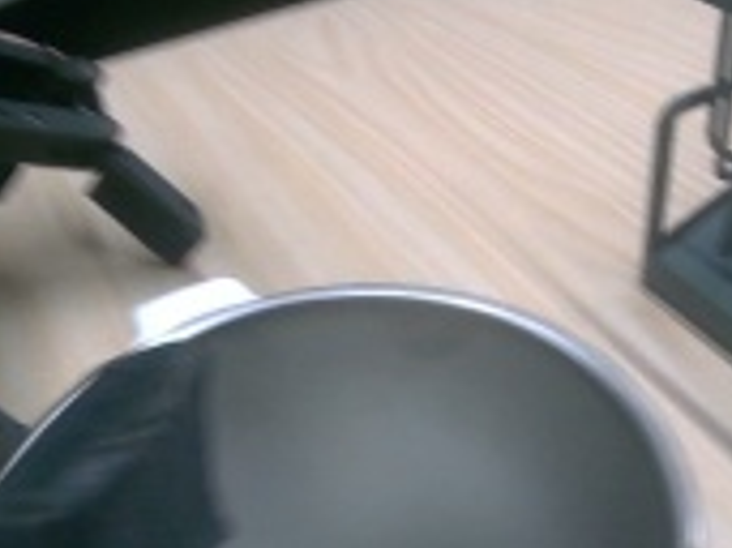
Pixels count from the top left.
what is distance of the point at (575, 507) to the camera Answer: About 5.7 in
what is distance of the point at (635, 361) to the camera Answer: About 10.4 in
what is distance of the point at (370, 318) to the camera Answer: About 5.7 in
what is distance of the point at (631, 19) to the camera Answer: About 17.5 in
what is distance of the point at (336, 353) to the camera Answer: About 5.9 in
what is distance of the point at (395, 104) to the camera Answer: About 15.8 in
